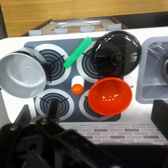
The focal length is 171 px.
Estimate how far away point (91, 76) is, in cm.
46.5
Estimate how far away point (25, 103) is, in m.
0.537
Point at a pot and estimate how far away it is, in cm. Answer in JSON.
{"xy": [20, 76], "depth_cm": 48.5}
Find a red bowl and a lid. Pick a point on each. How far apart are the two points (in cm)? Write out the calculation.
Red bowl: at (109, 96), depth ≈ 46.3 cm
Lid: at (109, 51), depth ≈ 42.2 cm
Gap across the image ≈ 11.4 cm
Depth gap = 46.3 − 42.2 = 4.1 cm
Straight-line distance = √(gap across the image² + depth gap²) = √(11.4² + 4.1²) = 12.1 cm
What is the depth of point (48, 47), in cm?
43.9
